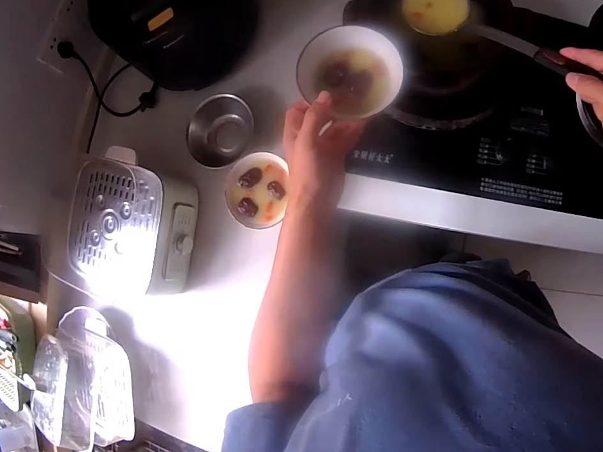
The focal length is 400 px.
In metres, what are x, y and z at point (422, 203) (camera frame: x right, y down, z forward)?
(0.205, -0.036, 0.651)

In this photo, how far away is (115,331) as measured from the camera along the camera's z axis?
79.4cm

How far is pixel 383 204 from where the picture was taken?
651 millimetres

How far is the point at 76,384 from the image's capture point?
0.794 meters

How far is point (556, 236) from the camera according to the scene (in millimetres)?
689

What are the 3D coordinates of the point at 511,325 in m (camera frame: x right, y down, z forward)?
(0.176, 0.092, 0.301)

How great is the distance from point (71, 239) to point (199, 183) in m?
0.294

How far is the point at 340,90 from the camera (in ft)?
1.509

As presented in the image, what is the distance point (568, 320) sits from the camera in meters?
1.372

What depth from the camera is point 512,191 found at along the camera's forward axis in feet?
2.066

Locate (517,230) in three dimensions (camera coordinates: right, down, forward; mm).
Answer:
(405, 19, 672)

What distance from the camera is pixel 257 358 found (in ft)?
1.407

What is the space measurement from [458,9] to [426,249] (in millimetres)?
1059

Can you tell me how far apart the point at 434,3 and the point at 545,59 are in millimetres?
192

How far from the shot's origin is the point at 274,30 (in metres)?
0.759

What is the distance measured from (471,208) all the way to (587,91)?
38.6 centimetres
